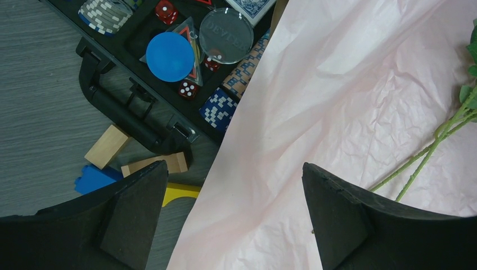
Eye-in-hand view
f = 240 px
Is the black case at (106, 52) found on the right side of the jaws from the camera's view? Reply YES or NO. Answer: NO
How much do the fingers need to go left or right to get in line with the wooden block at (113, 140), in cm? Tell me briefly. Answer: Looks like 14.2 cm to the left.
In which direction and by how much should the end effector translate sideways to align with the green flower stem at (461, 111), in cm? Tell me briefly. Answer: 32.2 cm to the right or so.
